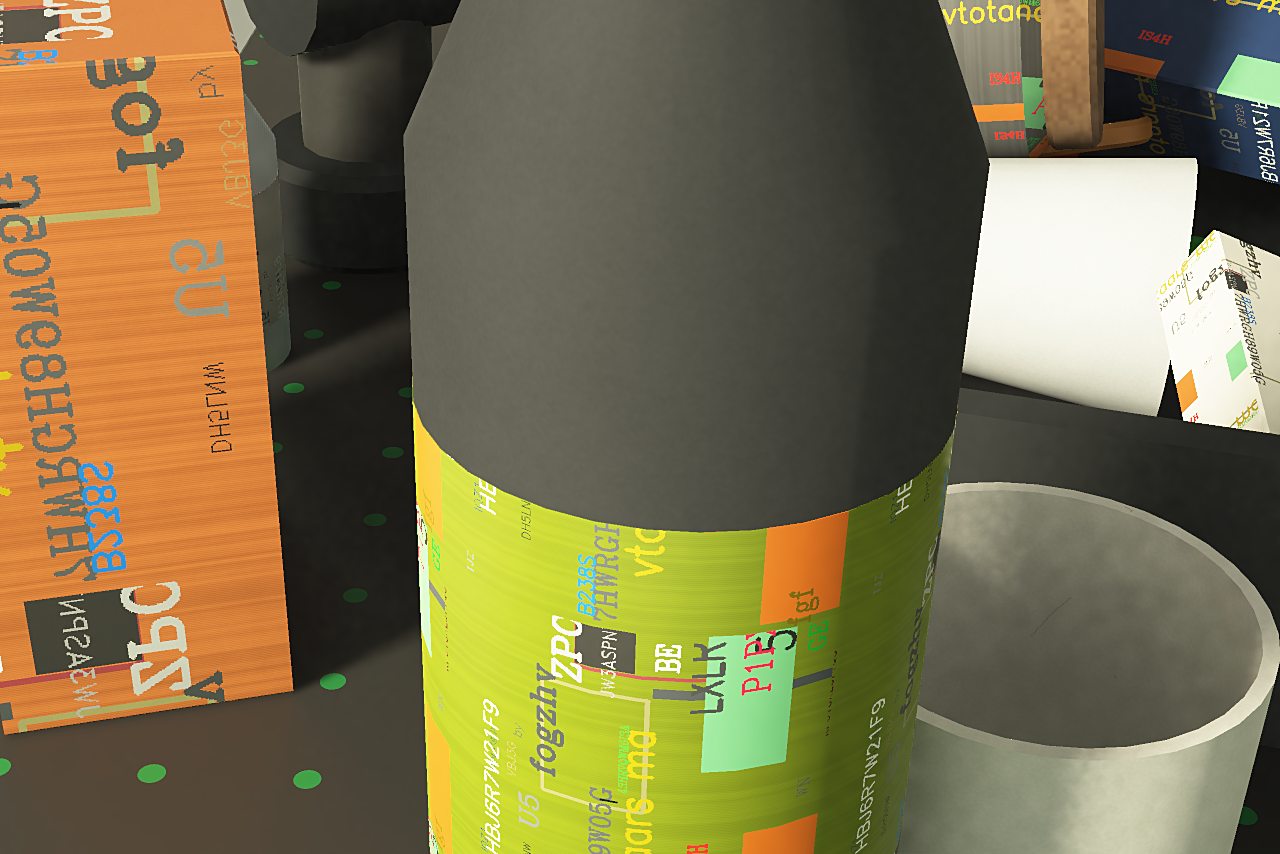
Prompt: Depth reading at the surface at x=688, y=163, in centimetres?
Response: 21.0 cm.

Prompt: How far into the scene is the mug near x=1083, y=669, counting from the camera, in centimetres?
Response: 39.2 cm.

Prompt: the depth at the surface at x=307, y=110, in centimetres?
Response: 61.6 cm.

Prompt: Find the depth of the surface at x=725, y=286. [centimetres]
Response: 21.3 cm.

